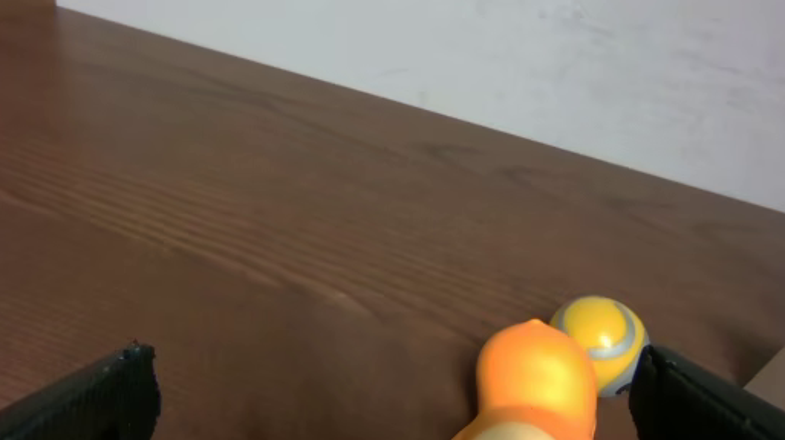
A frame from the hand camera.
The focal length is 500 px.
Operator: For 'the gripper does not have the ball at (x=596, y=320) on its ___ side' to be inaccurate in the camera view, which word goes in the blank, left or right?
a. right
b. left
Robot: a.
Operator: If a waterline drawn on the image rose steadily from its bottom edge, which of the ball at (x=596, y=320) or the orange toy at (x=531, y=430) would it reach last?
a. the orange toy
b. the ball
Robot: b.
Operator: Is 'go right' good advice for getting the gripper to the ball at (x=596, y=320), judging by the camera view?
a. no
b. yes
Robot: b.
Operator: For the longest reach from an image edge to the orange toy at (x=531, y=430), should the arm enter from the right or left edge?
a. left
b. right
Robot: a.
